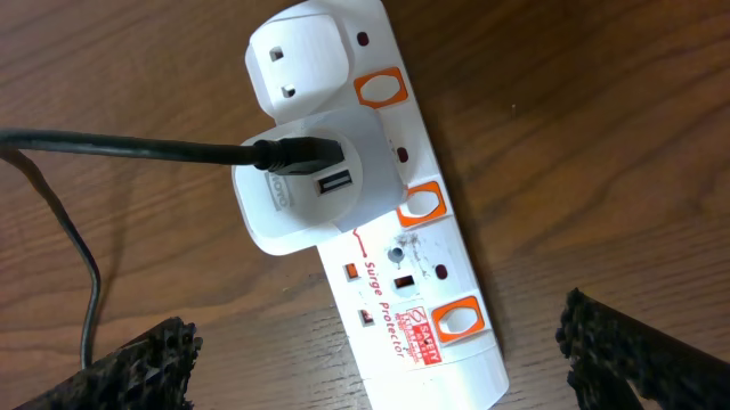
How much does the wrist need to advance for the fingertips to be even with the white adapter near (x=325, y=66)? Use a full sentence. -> The along-axis distance from the fingertips to the white adapter near (x=325, y=66) works out to 10.4 cm.
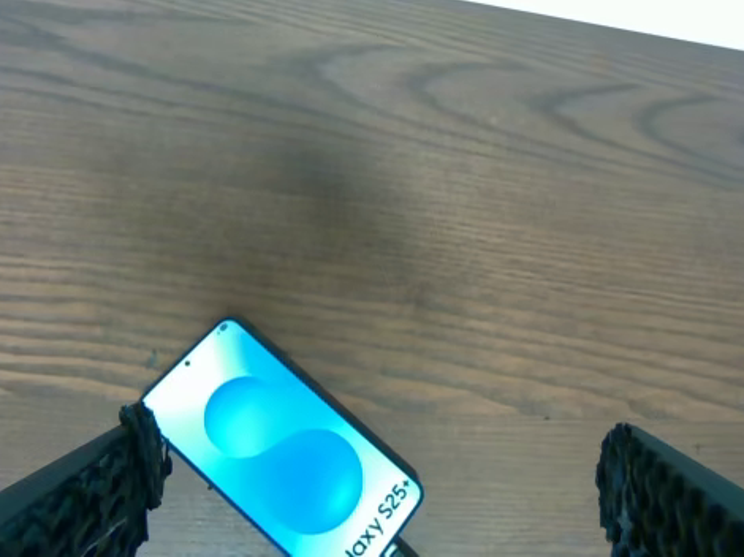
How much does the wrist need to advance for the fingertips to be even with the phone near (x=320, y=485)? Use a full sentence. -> The along-axis distance from the fingertips to the phone near (x=320, y=485) works out to 13.3 cm.
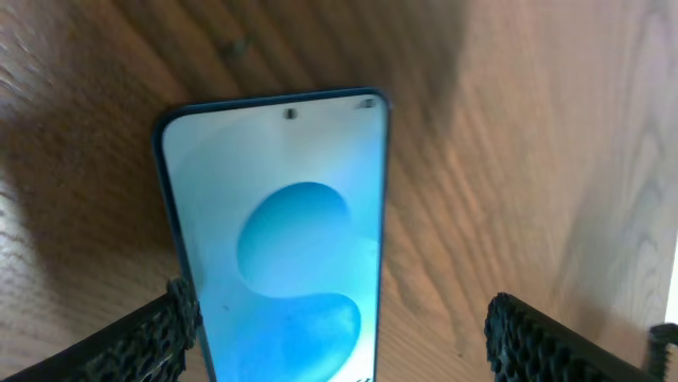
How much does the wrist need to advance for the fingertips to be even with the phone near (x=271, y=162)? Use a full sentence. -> The along-axis distance from the fingertips to the phone near (x=271, y=162) works out to 2.7 cm.
